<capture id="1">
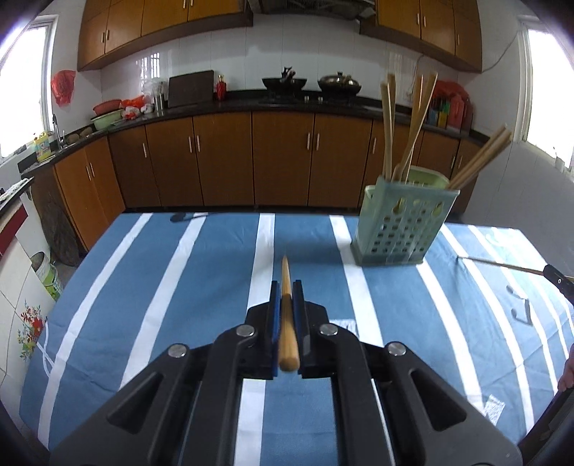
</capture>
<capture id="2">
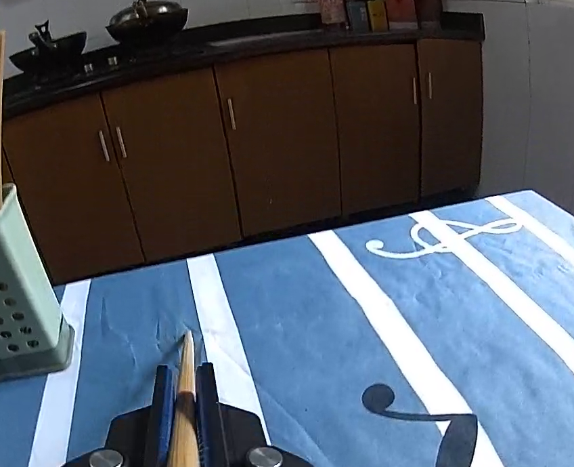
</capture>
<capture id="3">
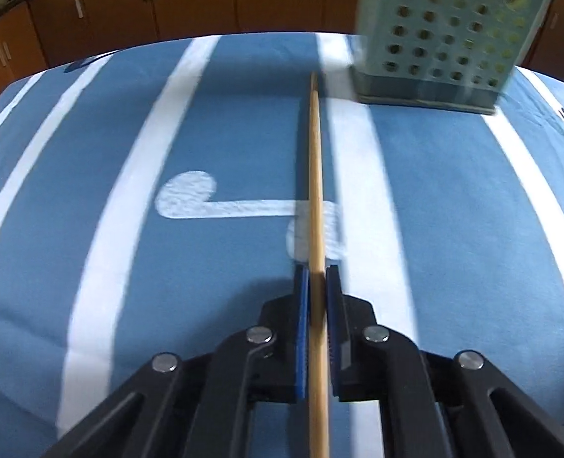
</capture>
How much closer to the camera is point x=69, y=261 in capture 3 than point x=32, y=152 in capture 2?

1066mm.

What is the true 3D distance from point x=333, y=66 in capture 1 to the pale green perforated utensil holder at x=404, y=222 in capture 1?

Around 1806mm.

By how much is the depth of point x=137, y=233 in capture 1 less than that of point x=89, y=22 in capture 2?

1190mm.

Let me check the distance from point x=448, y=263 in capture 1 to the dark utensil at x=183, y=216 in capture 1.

Around 523mm.

